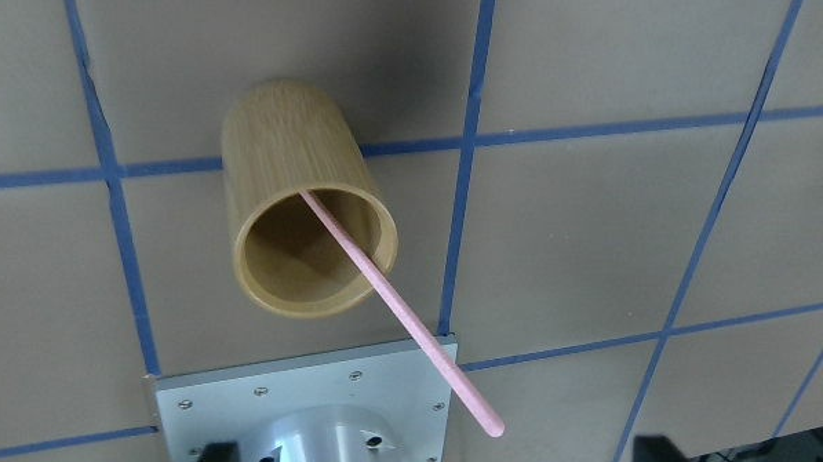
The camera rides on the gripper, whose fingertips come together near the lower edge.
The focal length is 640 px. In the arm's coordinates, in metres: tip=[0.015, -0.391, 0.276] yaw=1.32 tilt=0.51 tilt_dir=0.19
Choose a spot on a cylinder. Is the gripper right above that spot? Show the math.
Cylinder: at (288, 141)
Spot straight below the gripper: (310, 124)
Gap right in the image ≈ -0.013 m
Gap up in the image ≈ -0.003 m
Image right, in the arm's axes = (cos(yaw), sin(yaw)) = (cos(1.32), sin(1.32)) = (0.248, 0.969)
Image up, in the arm's axes = (-sin(yaw), cos(yaw)) = (-0.969, 0.248)
Move = gap right * image right + gap up * image up = -0.013 * (0.248, 0.969) + (-0.003) * (-0.969, 0.248) = (0.000, -0.013) m
Target = tip + move = (0.015, -0.391) + (0.000, -0.013) = (0.015, -0.404) m
Distance to move = sqrt(0.000^2 + (-0.013)^2) = 0.013 m
Lined up (within 0.02 m)? 0.013 < 0.02, so yes
